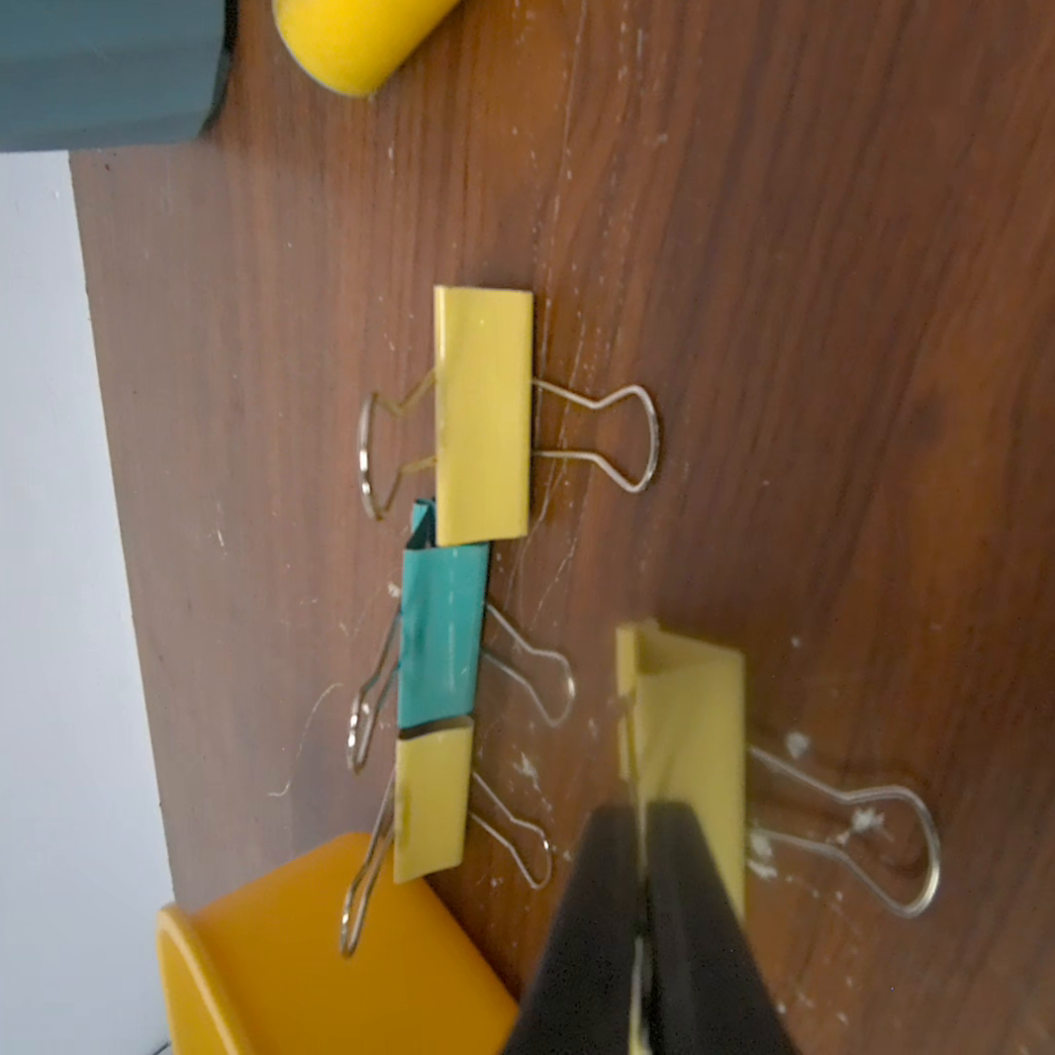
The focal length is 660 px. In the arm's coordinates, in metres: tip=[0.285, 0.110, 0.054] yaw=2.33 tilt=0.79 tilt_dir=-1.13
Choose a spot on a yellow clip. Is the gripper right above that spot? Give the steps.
Yellow clip: pixel (696, 721)
Spot straight below the gripper: (755, 726)
Error right in the picture ~ -0.008 m
Error up in the picture ~ 0.002 m
Picture right, in the arm's axes = (cos(yaw), sin(yaw)) = (cos(2.33), sin(2.33)) = (-0.688, 0.725)
Picture up, in the arm's axes = (-sin(yaw), cos(yaw)) = (-0.725, -0.688)
Move = error right * picture right + error up * picture up = -0.008 * (-0.688, 0.725) + 0.002 * (-0.725, -0.688) = (0.004, -0.007) m
New position = tip + move = (0.285, 0.110) + (0.004, -0.007) = (0.289, 0.103) m
Distance to move = sqrt(0.004**2 + (-0.007)**2) = 0.008 m
Lined up (within 0.02 m)? 0.008 < 0.02, so yes
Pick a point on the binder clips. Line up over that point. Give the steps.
Binder clips: pixel (483, 413)
Spot straight below the gripper: (755, 726)
Error right in the picture ~ -0.061 m
Error up in the picture ~ 0.049 m
Picture right, in the arm's axes = (cos(yaw), sin(yaw)) = (cos(2.33), sin(2.33)) = (-0.688, 0.725)
Picture up, in the arm's axes = (-sin(yaw), cos(yaw)) = (-0.725, -0.688)
Move = error right * picture right + error up * picture up = -0.061 * (-0.688, 0.725) + 0.049 * (-0.725, -0.688) = (0.006, -0.078) m
New position = tip + move = (0.285, 0.110) + (0.006, -0.078) = (0.291, 0.032) m
Distance to move = sqrt(0.006**2 + (-0.078)**2) = 0.078 m
Already lined up (within 0.02 m)? 0.078 >= 0.02, so no
